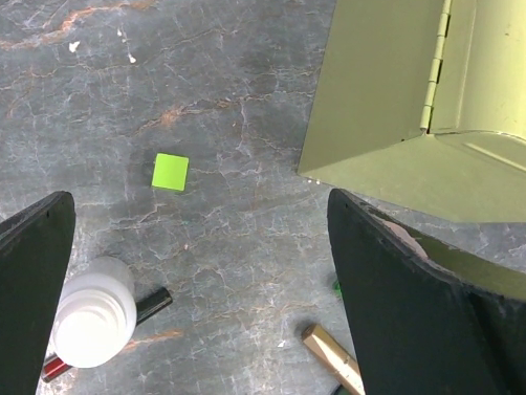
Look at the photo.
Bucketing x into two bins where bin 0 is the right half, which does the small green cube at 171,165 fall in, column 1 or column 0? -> column 1
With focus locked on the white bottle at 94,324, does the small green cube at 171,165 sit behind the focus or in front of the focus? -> behind the focus
